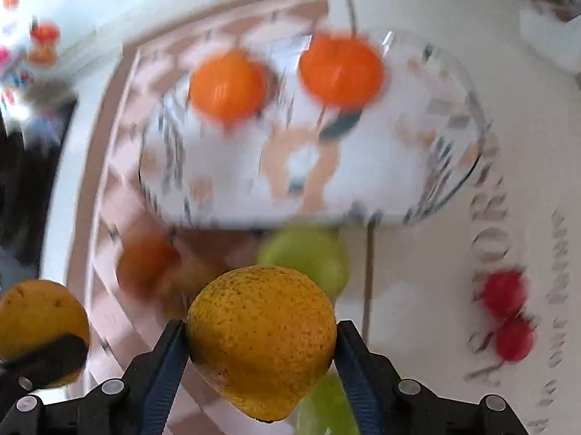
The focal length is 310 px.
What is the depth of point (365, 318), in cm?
19.5
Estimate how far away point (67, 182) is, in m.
0.367
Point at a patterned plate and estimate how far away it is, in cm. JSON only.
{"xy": [394, 160], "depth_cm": 19.3}
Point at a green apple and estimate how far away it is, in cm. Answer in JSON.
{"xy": [310, 251], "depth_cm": 16.8}
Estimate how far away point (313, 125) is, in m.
0.222
